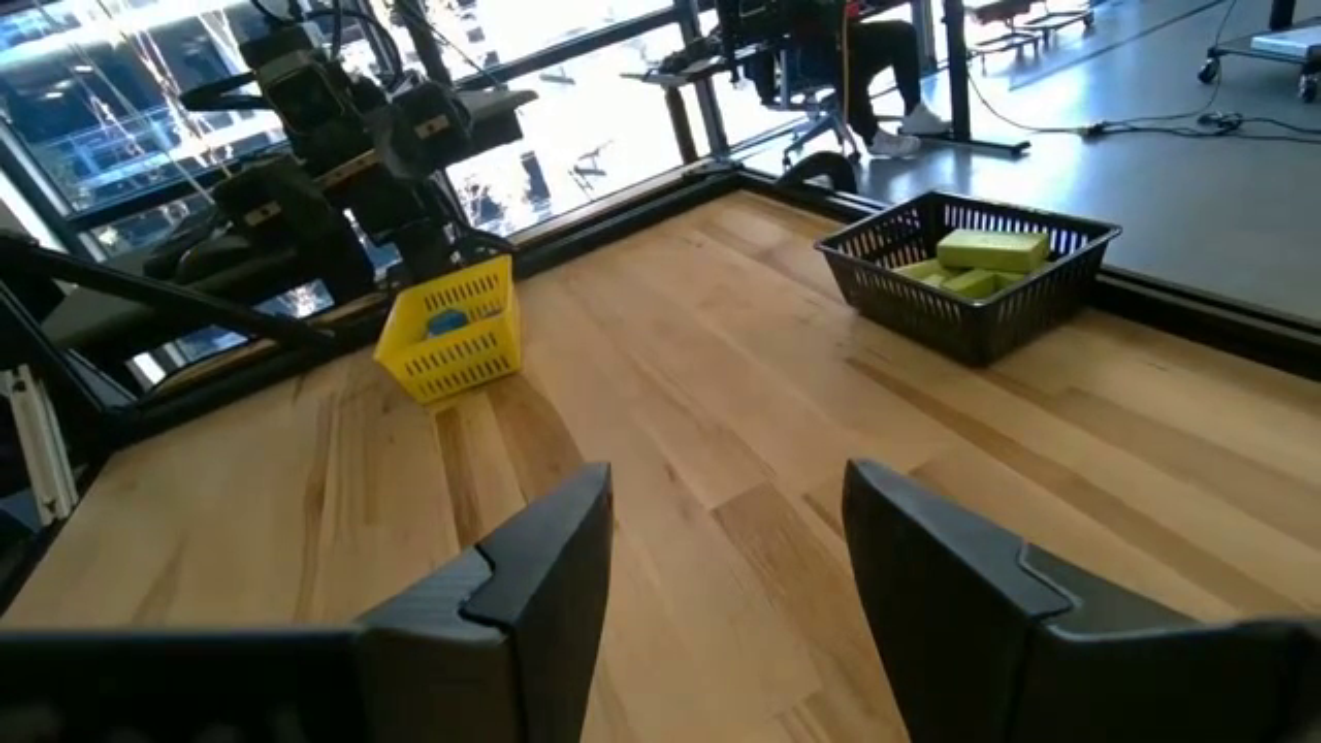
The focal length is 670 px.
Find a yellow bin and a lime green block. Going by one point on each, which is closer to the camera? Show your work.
Yellow bin: pixel (442, 364), depth ≈ 53.7 cm
Lime green block: pixel (997, 250), depth ≈ 41.8 cm
Comparison: 41.8 < 53.7
Closer: lime green block
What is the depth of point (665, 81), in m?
2.542
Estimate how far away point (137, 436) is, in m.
0.666
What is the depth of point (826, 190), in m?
0.680
